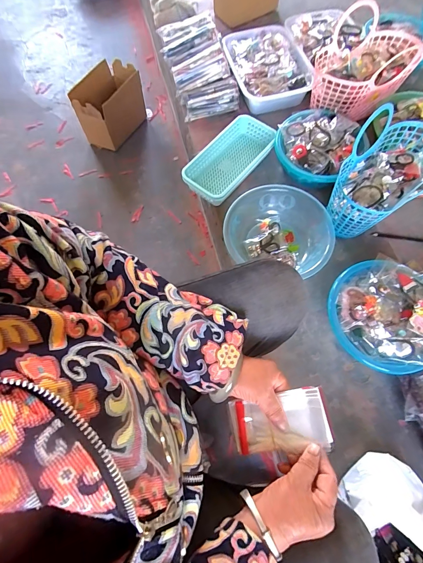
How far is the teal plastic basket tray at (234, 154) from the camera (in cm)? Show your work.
Opposite edges: (264, 123), (195, 193)
Real size ≈ 25.9 cm
Apparent size = √((264 - 195)² + (193 - 123)²) = 98 px
Focal length ≈ 310 px
Depth = focal length · real size / apparent size = 310 · 25.9 / 98 = 81.9 cm
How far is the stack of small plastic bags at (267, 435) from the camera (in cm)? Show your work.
Opposite edges: (230, 420), (329, 420)
Real size ≈ 12.5 cm
Apparent size = 329 - 230 = 99 px
Depth = focal length · real size / apparent size = 310 · 12.5 / 99 = 39.1 cm
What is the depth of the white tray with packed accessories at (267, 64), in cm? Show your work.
Opposite edges: (254, 28), (290, 108)
Real size ≈ 25.4 cm
Apparent size = √((290 - 254)² + (108 - 28)²) = 88 px
Depth = focal length · real size / apparent size = 310 · 25.4 / 88 = 89.5 cm
